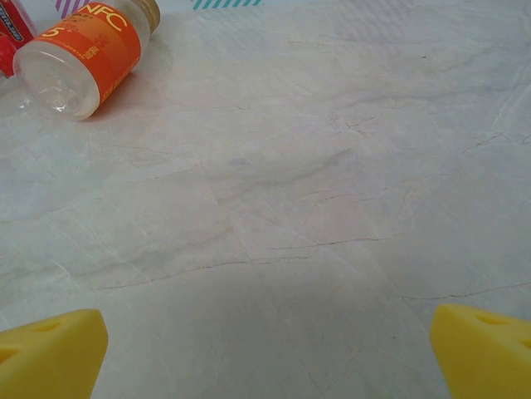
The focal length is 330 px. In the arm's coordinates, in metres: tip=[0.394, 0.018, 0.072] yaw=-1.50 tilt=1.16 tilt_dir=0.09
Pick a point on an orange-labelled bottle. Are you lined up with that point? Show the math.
Orange-labelled bottle: at (83, 57)
Spot straight below the gripper: (275, 373)
Error right in the image: about -0.123 m
Error up in the image: about 0.184 m
Image right, in the arm's axes = (cos(yaw), sin(yaw)) = (cos(-1.50), sin(-1.50)) = (0.071, -0.997)
Image up, in the arm's axes = (-sin(yaw), cos(yaw)) = (0.997, 0.071)
Move = error right * image right + error up * image up = -0.123 * (0.071, -0.997) + 0.184 * (0.997, 0.071) = (0.175, 0.136) m
Target = tip + move = (0.394, 0.018) + (0.175, 0.136) = (0.569, 0.154) m
Distance to move = sqrt(0.175^2 + 0.136^2) = 0.222 m
Lined up (within 0.02 m)? 0.222 >= 0.02, so no
